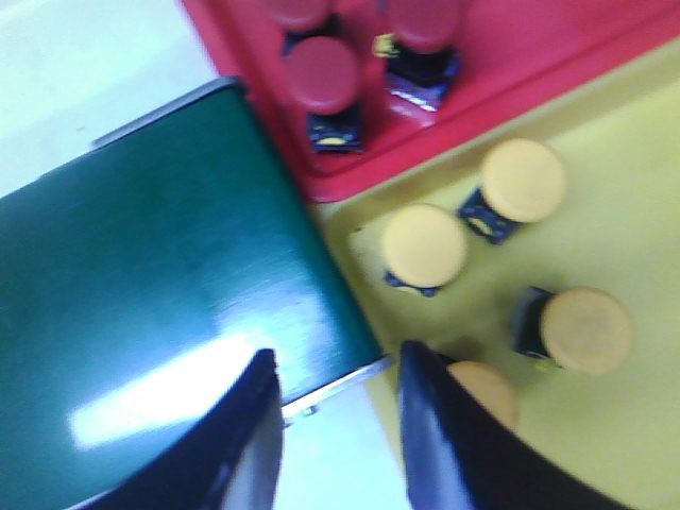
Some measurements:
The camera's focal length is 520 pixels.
Estimate the depth separation of pixel <167, 28> relative to pixel <396, 270>. -> Around 0.109 m
Assess if pixel <304, 142> is at a larger distance from the camera than pixel <196, 235>. Yes or no? -> Yes
Pick the farther one: pixel <491, 425> or pixel <336, 125>. -> Pixel <336, 125>
